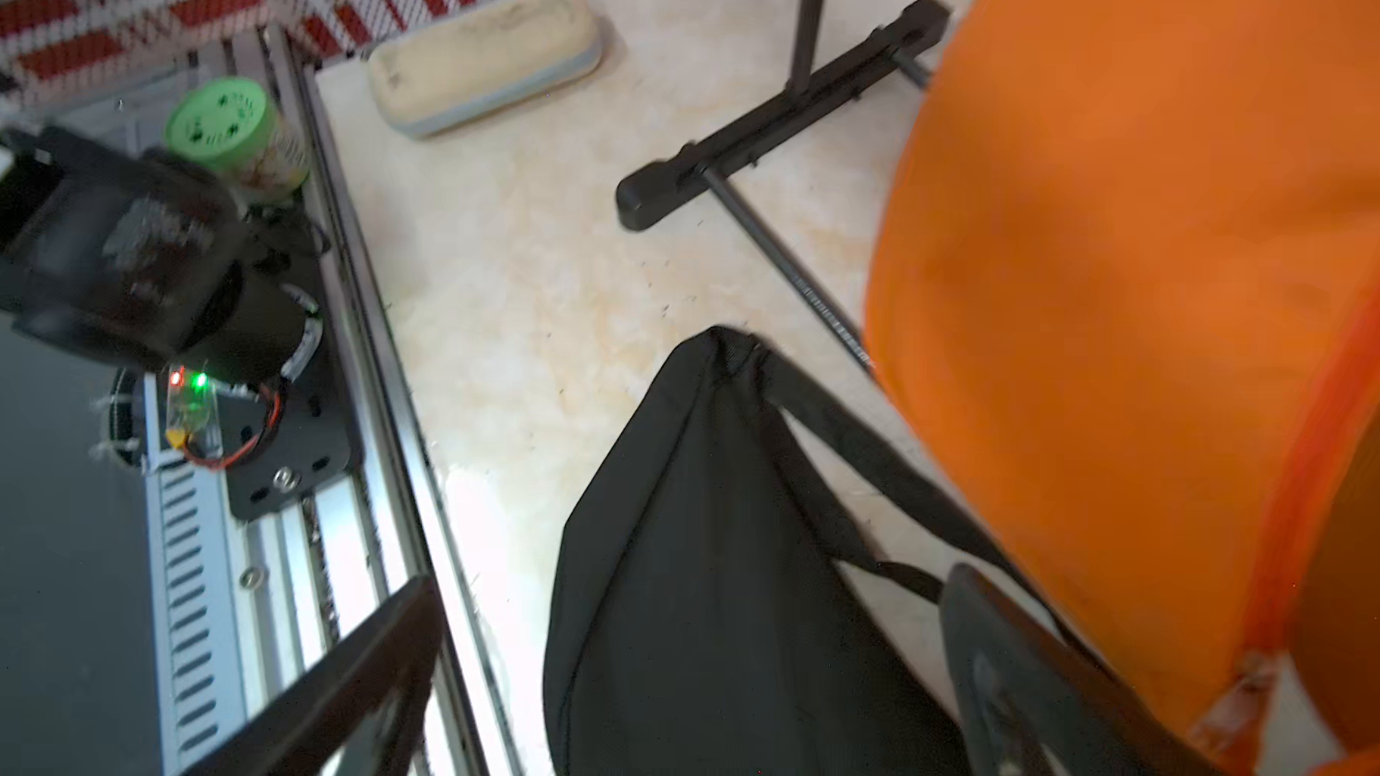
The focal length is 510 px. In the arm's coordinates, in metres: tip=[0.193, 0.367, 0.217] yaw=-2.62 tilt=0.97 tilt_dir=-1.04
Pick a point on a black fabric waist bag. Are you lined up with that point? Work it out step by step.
Black fabric waist bag: at (724, 664)
Spot straight below the gripper: (689, 616)
Error right in the image ≈ 0.018 m
Error up in the image ≈ -0.019 m
Image right, in the arm's axes = (cos(yaw), sin(yaw)) = (cos(-2.62), sin(-2.62)) = (-0.867, -0.498)
Image up, in the arm's axes = (-sin(yaw), cos(yaw)) = (0.498, -0.867)
Move = error right × image right + error up × image up = 0.018 × (-0.867, -0.498) + (-0.019) × (0.498, -0.867) = (-0.025, 0.008) m
Goal = tip + move = (0.193, 0.367) + (-0.025, 0.008) = (0.168, 0.375) m
Length of the move = √((-0.025)² + 0.008²) = 0.026 m
Lined up (within 0.02 m)? 0.026 ≥ 0.02, so no
